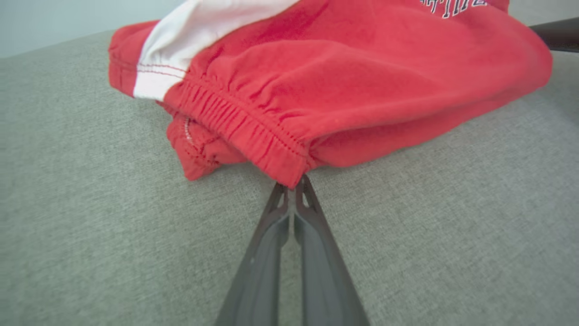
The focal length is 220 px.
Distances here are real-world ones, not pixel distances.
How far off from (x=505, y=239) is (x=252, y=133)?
132 millimetres

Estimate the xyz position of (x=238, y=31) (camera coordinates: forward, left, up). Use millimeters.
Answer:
(106, 24, 61)

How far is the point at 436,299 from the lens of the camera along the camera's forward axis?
90mm

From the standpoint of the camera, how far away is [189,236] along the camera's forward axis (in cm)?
9.6

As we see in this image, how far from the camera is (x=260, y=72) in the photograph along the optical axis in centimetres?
10.1

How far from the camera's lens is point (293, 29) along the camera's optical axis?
0.121 metres

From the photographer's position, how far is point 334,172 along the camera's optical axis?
0.372 feet

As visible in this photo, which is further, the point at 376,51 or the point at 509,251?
the point at 376,51

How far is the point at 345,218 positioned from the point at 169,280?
0.261 feet

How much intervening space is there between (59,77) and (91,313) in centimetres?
16.4

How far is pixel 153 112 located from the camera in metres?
0.130

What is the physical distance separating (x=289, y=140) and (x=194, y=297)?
0.239ft

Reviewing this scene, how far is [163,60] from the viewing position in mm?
94

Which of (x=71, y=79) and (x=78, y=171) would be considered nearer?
(x=78, y=171)

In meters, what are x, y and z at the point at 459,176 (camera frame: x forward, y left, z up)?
(0.116, -0.092, -0.010)

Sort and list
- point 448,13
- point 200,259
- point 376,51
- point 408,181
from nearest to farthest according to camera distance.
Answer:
point 200,259 → point 408,181 → point 376,51 → point 448,13

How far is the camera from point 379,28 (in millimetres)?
146

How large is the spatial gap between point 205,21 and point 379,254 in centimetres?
12.9

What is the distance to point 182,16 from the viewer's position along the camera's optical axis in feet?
0.294

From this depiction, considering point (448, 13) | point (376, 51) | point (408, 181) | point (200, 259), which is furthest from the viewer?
point (448, 13)

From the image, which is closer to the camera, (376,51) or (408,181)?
(408,181)

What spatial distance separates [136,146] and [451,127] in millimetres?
181

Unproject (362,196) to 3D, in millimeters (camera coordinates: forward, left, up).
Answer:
(108, -36, -19)
